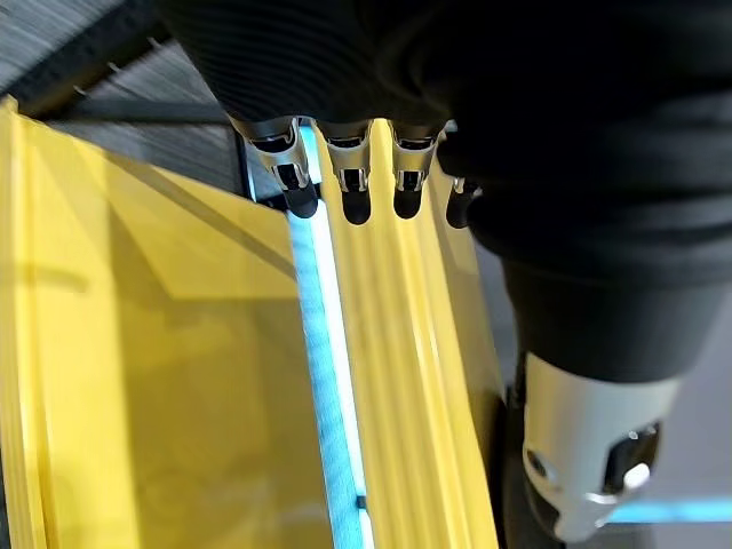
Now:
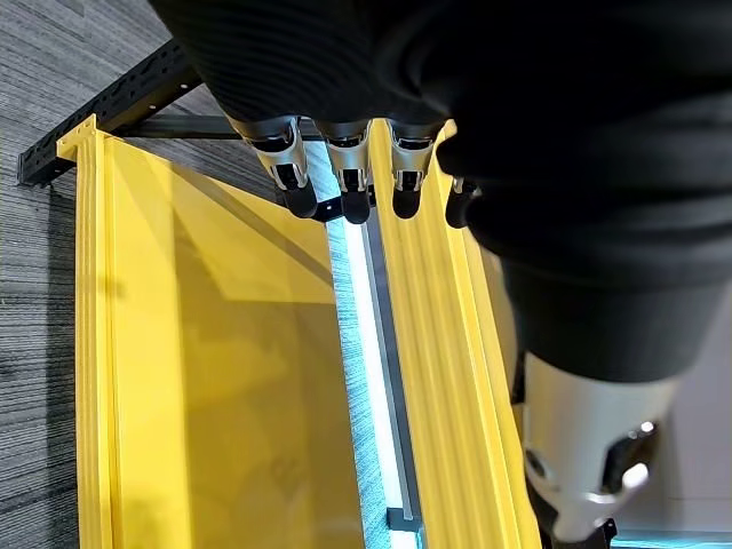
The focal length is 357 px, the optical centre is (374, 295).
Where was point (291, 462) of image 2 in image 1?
[250, 463]
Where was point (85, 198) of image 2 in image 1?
[3, 186]
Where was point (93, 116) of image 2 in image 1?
[9, 98]
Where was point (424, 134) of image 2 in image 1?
on the gripper
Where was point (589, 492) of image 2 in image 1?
on the gripper
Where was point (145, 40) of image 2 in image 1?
[81, 14]
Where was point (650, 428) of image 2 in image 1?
on the gripper
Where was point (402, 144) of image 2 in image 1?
on the gripper
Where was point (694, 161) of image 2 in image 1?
on the gripper
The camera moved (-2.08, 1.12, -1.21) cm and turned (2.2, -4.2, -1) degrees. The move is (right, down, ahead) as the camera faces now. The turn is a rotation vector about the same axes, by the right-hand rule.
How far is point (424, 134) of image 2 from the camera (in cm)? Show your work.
In image 1: it moves with the camera, so can't triangulate
Depth by eye ≈ 12.4 cm
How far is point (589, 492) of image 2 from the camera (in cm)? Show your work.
In image 1: it moves with the camera, so can't triangulate
Depth by eye ≈ 7.3 cm
